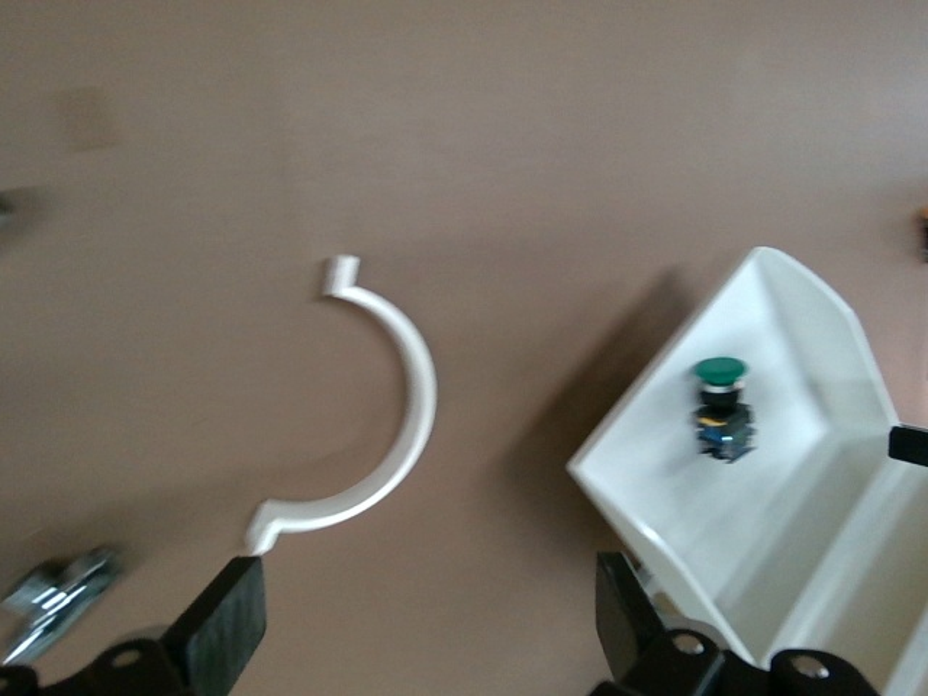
Does the white curved strip at x=428, y=399 appear on the left or right relative to the tool tip? Reply in plain English.
The white curved strip at x=428, y=399 is positioned to the gripper's left.
How far does the hand need to go straight ahead to be even with the button at x=721, y=408? Reply in plain English.
Depth-wise, along the approach, the button at x=721, y=408 lies in front of the fingers by 28.9 centimeters.
From the jaws, how far left or right is the button at x=721, y=408? Reply in plain English.
The left-right offset of the button at x=721, y=408 with respect to the end effector is 21.4 centimeters to the right.
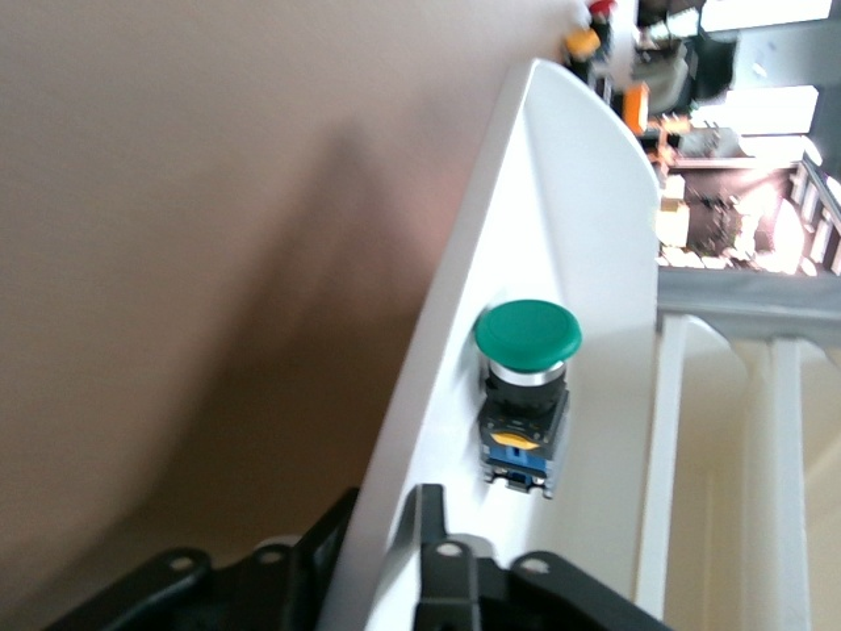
Does the button at x=526, y=373 appear on the left or right relative to the tool tip? Reply in plain English.
The button at x=526, y=373 is positioned to the gripper's right.
How far does the hand need to go straight ahead to be even with the button at x=526, y=373? Reply in plain English.
Depth-wise, along the approach, the button at x=526, y=373 lies in front of the fingers by 3.6 centimeters.
